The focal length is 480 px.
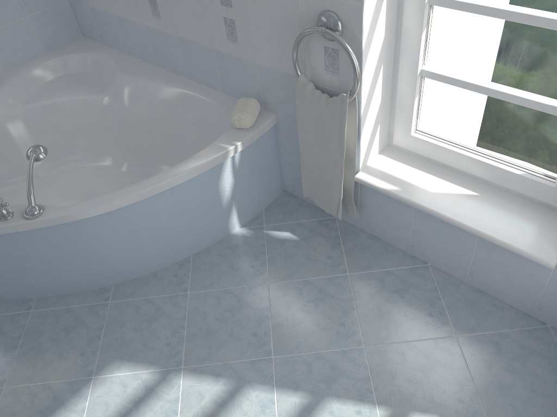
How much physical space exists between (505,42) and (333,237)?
40.6 inches

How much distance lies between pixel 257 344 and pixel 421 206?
80 cm

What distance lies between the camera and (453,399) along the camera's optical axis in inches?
62.4

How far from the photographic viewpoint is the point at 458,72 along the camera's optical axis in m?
1.62

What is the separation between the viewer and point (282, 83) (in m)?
1.93

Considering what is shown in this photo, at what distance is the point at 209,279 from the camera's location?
2.04 meters

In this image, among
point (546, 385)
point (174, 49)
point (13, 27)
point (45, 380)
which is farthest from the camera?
point (13, 27)

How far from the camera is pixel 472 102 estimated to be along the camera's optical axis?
1647 millimetres

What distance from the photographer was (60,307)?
202cm

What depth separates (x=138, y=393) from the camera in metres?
1.71

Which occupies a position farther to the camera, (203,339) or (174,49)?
(174,49)

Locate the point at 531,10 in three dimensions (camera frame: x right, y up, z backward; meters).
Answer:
(0.71, 0.56, -1.36)

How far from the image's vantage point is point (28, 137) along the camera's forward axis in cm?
257

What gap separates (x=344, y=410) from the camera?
1.59 metres

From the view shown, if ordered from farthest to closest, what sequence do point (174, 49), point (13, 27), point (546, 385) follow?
point (13, 27) > point (174, 49) > point (546, 385)

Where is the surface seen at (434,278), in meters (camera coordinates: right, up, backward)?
(0.62, -0.28, -1.93)

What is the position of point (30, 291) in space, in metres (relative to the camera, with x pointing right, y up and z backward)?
(-1.05, -0.35, -2.03)

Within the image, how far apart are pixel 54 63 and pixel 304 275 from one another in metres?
1.90

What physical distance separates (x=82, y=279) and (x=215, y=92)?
1022 mm

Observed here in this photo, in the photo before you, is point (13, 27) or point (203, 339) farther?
point (13, 27)

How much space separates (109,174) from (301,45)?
1.37 m

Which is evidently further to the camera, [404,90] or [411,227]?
[411,227]

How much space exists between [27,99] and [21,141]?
235mm
